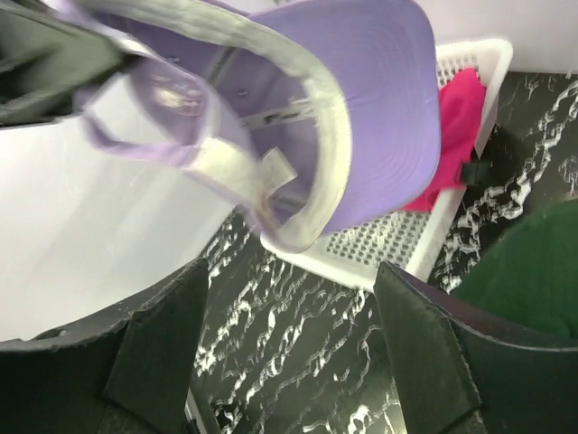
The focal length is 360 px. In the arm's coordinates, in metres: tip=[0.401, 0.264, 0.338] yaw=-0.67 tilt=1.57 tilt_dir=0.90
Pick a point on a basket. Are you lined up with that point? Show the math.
Basket: pixel (408, 240)
Going straight down, the gripper lands at: (490, 405)
Error right in the picture ≈ -0.032 m
Error up in the picture ≈ 0.212 m
Picture right, in the arm's axes = (cos(yaw), sin(yaw)) = (cos(-0.67), sin(-0.67)) = (0.784, -0.621)
Picture up, in the arm's axes = (-sin(yaw), cos(yaw)) = (0.621, 0.784)
Move = error right * picture right + error up * picture up = -0.032 * (0.784, -0.621) + 0.212 * (0.621, 0.784) = (0.107, 0.186) m
New position = tip + move = (0.401, 0.264) + (0.107, 0.186) = (0.508, 0.450) m
Length of the move = sqrt(0.107^2 + 0.186^2) = 0.215 m
Lined up (within 0.02 m)? 0.215 >= 0.02, so no
